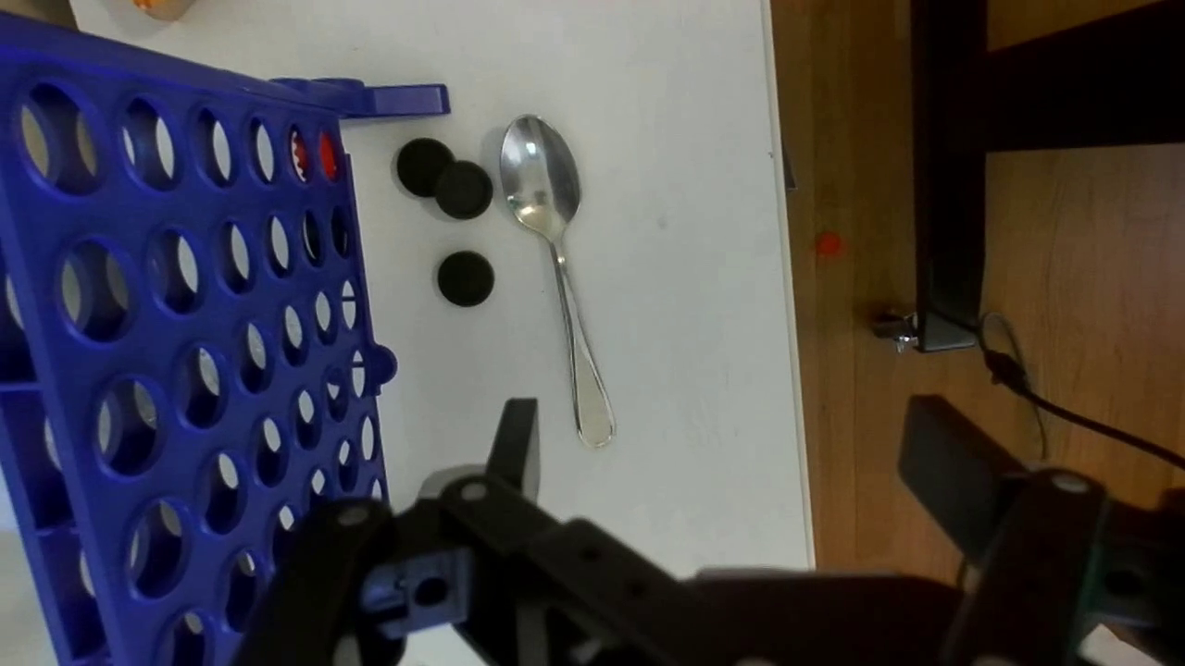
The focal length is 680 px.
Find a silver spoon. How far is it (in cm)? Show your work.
Pixel: (541, 181)
Edge pixels: (524, 115), (606, 443)
Apparent size = √((606 - 524)² + (443 - 115)²) = 338 px
Actual size ≈ 19.2 cm
Distance = focal length · actual size / apparent size = 680 · 19.2 / 338 = 38.6 cm
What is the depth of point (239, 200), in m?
0.225
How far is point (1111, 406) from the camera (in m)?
1.044
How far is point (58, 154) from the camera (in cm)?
15.6
